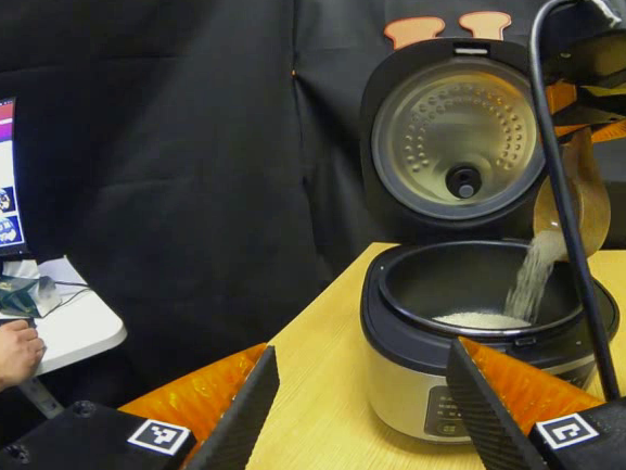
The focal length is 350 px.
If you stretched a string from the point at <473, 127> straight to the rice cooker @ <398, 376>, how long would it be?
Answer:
about 0.275 m
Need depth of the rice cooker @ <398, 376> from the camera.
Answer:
about 0.217 m
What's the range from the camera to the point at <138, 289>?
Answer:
about 0.819 m
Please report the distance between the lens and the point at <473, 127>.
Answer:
about 0.307 m
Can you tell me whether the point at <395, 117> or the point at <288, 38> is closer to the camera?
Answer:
the point at <395, 117>
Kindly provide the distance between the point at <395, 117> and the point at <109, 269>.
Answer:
about 0.792 m
